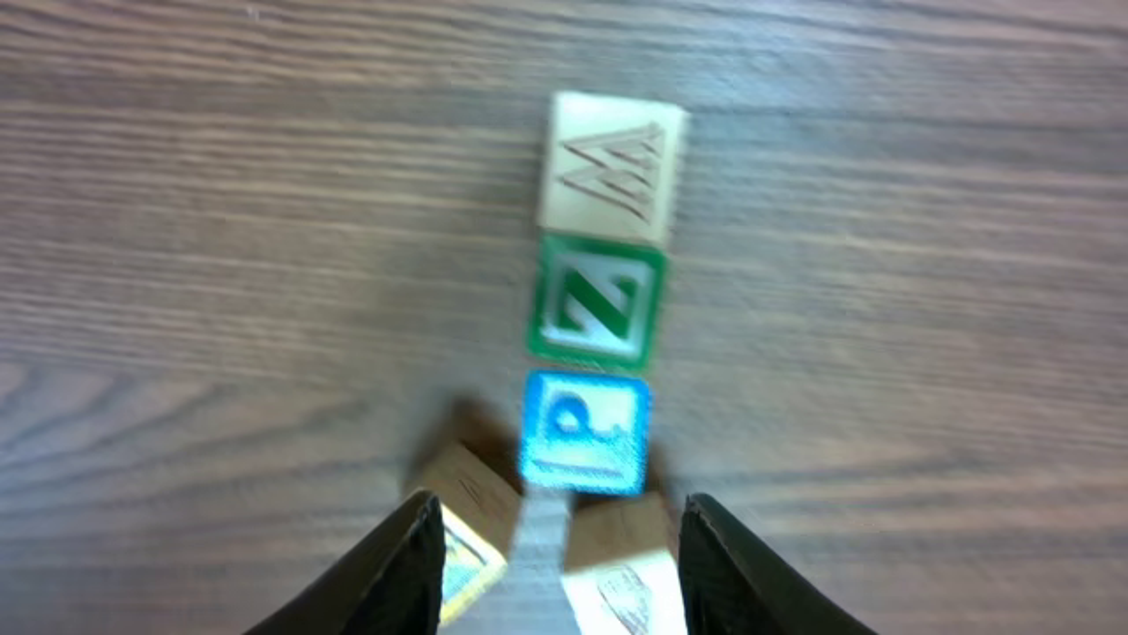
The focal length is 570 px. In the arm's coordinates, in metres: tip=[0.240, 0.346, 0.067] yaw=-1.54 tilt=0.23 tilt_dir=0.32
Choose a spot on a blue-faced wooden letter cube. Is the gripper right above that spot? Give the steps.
Blue-faced wooden letter cube: pixel (586, 408)
Going straight down, the gripper lands at: (572, 419)
Gap right in the picture ≈ 0.004 m
Gap up in the picture ≈ 0.003 m
Picture right, in the arm's axes = (cos(yaw), sin(yaw)) = (cos(-1.54), sin(-1.54)) = (0.031, -1.000)
Picture up, in the arm's axes = (-sin(yaw), cos(yaw)) = (1.000, 0.031)
Move = gap right × picture right + gap up × picture up = 0.004 × (0.031, -1.000) + 0.003 × (1.000, 0.031) = (0.003, -0.004) m
Target = tip + move = (0.240, 0.346) + (0.003, -0.004) = (0.243, 0.342) m
Length of the move = √(0.003² + (-0.004)²) = 0.005 m
Lined up (within 0.02 m)? 0.005 < 0.02, so yes
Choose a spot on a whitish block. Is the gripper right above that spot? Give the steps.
Whitish block: pixel (617, 134)
Going straight down, the gripper lands at: (572, 419)
Gap right in the picture ≈ 0.009 m
Gap up in the picture ≈ 0.067 m
Picture right, in the arm's axes = (cos(yaw), sin(yaw)) = (cos(-1.54), sin(-1.54)) = (0.031, -1.000)
Picture up, in the arm's axes = (-sin(yaw), cos(yaw)) = (1.000, 0.031)
Move = gap right × picture right + gap up × picture up = 0.009 × (0.031, -1.000) + 0.067 × (1.000, 0.031) = (0.067, -0.007) m
Target = tip + move = (0.240, 0.346) + (0.067, -0.007) = (0.307, 0.339) m
Length of the move = √(0.067² + (-0.007)²) = 0.067 m
Lined up (within 0.02 m)? 0.067 ≥ 0.02, so no
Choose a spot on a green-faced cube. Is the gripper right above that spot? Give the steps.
Green-faced cube: pixel (601, 276)
Going straight down, the gripper lands at: (572, 419)
Gap right in the picture ≈ 0.007 m
Gap up in the picture ≈ 0.035 m
Picture right, in the arm's axes = (cos(yaw), sin(yaw)) = (cos(-1.54), sin(-1.54)) = (0.031, -1.000)
Picture up, in the arm's axes = (-sin(yaw), cos(yaw)) = (1.000, 0.031)
Move = gap right × picture right + gap up × picture up = 0.007 × (0.031, -1.000) + 0.035 × (1.000, 0.031) = (0.035, -0.006) m
Target = tip + move = (0.240, 0.346) + (0.035, -0.006) = (0.275, 0.340) m
Length of the move = √(0.035² + (-0.006)²) = 0.036 m
Lined up (within 0.02 m)? 0.036 ≥ 0.02, so no
